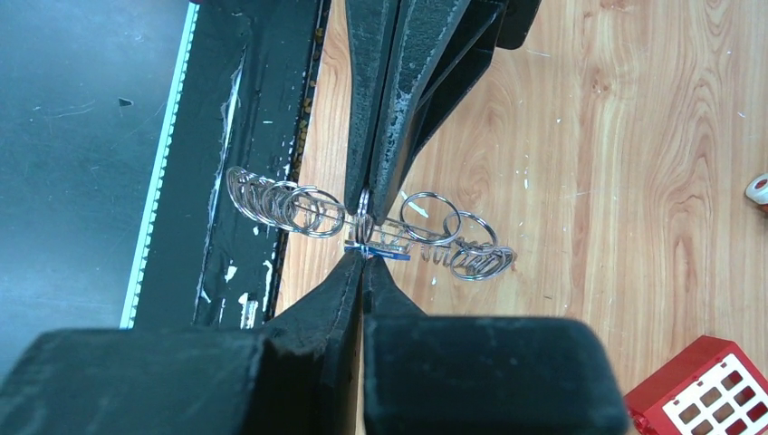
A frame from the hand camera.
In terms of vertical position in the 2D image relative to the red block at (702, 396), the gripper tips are further up.
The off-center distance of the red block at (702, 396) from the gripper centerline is 259 millimetres right.
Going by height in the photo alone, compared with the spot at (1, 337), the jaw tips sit higher.
